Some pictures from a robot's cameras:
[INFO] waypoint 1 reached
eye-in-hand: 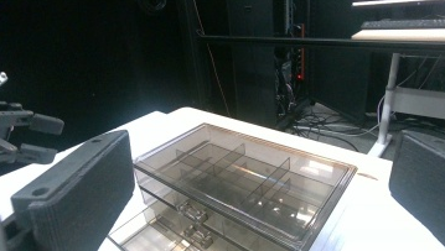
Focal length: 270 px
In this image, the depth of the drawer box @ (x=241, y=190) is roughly 11.4 in.
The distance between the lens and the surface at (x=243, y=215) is 9.1 in.
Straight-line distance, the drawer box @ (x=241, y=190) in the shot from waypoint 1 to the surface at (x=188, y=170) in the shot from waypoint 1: 2.9 in.
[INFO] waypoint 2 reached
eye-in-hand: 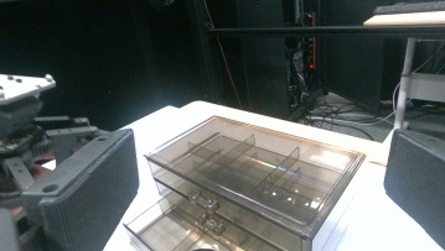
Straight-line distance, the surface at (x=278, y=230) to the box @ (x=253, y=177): 3.1 in.
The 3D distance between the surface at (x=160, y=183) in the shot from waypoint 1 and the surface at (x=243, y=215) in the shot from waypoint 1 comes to 4.8 in.
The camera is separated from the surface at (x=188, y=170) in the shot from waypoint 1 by 13.0 in.
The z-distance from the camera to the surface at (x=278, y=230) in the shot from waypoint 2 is 8.8 in.
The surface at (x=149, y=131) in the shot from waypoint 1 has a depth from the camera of 25.3 in.
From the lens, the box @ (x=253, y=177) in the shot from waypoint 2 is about 11.6 in away.
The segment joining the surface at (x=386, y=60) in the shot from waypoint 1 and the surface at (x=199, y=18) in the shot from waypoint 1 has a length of 50.7 in.
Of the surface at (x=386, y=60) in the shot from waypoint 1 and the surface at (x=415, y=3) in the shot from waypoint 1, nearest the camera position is the surface at (x=415, y=3) in the shot from waypoint 1.
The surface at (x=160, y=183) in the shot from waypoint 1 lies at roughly 12.3 in from the camera.
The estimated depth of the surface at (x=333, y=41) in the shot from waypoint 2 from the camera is 78.3 in.
